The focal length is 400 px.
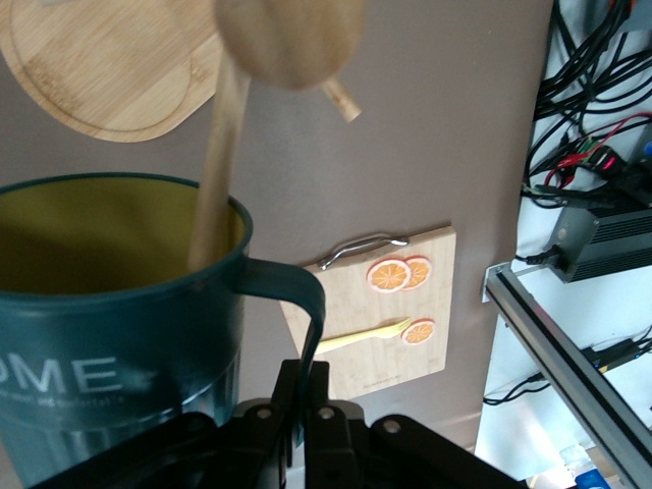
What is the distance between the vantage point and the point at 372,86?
0.369m

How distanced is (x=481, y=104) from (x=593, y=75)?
127 millimetres

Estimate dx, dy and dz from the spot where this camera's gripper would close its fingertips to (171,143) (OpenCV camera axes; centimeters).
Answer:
(-13.3, -15.8, 19.3)

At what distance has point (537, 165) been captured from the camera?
493 millimetres

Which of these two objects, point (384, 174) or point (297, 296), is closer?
point (297, 296)

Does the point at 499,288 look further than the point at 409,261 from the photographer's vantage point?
Yes

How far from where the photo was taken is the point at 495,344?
0.739 meters

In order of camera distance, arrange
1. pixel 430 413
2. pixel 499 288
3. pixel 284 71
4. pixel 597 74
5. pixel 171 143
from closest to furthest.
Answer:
pixel 284 71 → pixel 171 143 → pixel 597 74 → pixel 499 288 → pixel 430 413

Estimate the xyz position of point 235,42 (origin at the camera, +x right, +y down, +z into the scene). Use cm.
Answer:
(-1.5, -3.2, 6.1)

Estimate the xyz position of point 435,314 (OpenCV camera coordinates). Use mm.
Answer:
(161, 99, 596)

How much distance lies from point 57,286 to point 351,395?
62.2 cm

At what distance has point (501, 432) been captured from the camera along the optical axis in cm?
104.7

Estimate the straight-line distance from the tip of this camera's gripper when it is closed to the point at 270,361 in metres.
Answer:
0.457

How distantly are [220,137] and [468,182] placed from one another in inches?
16.14

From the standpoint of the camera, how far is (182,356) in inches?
4.02

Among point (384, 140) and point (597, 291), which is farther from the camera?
point (597, 291)

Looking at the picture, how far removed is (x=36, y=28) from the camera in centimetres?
27.6

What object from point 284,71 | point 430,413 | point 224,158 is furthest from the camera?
point 430,413

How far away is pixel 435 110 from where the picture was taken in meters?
0.399

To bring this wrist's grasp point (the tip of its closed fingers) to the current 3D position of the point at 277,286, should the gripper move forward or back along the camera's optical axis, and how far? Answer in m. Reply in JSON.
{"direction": "back", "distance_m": 0.048}

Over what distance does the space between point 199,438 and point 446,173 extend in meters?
0.410

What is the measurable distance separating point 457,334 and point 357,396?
217mm

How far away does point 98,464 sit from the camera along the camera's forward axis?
0.097m

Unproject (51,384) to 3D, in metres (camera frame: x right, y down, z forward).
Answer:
(-0.063, 0.031, 0.089)

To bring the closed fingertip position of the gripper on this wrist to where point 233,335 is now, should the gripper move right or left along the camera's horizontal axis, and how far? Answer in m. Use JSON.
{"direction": "left", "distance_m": 0.019}

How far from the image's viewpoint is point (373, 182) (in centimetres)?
43.8

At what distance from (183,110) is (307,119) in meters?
0.110
